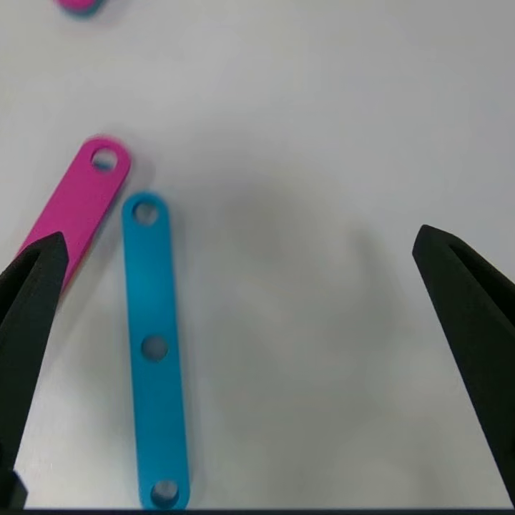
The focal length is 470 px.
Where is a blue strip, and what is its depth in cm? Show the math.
Position in the image: (151, 307)
Endpoints: (130, 352), (179, 349)
Size in the image = sqrt((179 - 130)^2 + (352 - 349)^2) = 49 px
Actual size ≈ 1.8 cm
Distance = focal length * actual size / size in the image = 470 * 1.8 / 49 = 17.3 cm
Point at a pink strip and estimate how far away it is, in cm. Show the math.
Position in the image: (86, 193)
Endpoints: (52, 194), (100, 222)
Size in the image = sqrt((100 - 52)^2 + (222 - 194)^2) = 56 px
Actual size ≈ 2.0 cm
Distance = focal length * actual size / size in the image = 470 * 2.0 / 56 = 16.8 cm
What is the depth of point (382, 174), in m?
0.20
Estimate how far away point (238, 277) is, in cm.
18.2
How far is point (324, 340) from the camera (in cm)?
18.3
